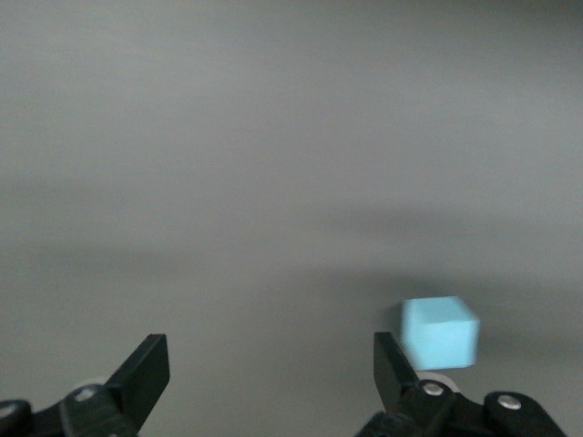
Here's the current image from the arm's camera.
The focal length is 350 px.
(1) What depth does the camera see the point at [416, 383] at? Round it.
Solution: 11 centimeters.
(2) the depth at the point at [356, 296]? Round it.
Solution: 44 centimeters.
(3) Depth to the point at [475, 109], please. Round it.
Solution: 38 centimeters.
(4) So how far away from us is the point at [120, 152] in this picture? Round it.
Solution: 39 centimeters.
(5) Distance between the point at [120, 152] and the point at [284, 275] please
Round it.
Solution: 24 centimeters.
